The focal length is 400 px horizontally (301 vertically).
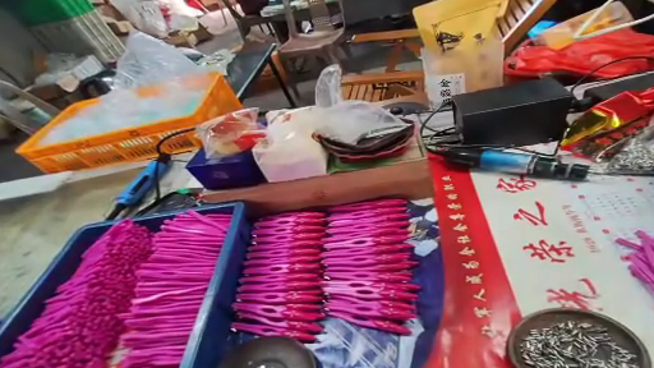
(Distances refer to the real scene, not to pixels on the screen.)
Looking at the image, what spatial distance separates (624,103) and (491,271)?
40.4cm

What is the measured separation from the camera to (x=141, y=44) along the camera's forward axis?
116.5 centimetres

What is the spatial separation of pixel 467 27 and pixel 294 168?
539 mm

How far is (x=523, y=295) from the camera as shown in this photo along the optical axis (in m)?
0.417

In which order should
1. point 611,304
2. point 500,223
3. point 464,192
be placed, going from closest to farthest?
point 611,304
point 500,223
point 464,192

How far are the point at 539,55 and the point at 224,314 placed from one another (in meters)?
0.869

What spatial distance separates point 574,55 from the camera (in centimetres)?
77.9

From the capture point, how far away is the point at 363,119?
0.560 m

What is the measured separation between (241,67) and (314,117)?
1526 mm

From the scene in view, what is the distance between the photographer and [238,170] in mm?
583

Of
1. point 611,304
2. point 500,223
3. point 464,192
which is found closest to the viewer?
point 611,304

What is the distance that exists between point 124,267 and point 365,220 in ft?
1.180

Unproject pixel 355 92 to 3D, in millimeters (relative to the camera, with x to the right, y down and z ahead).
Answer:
(125, -480, 1700)

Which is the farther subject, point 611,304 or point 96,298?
point 96,298

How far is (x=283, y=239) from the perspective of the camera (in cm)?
57.2

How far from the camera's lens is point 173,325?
1.514ft

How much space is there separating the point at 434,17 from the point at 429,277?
0.649 m

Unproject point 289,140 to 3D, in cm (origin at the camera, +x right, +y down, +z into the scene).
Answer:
(-4.7, -7.3, 54.7)

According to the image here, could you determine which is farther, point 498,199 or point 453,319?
point 498,199

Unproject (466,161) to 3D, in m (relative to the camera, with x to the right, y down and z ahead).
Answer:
(0.231, -0.046, 0.656)

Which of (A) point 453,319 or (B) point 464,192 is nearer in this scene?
(A) point 453,319

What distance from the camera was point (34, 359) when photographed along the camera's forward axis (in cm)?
42.2

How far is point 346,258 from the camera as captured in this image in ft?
1.684
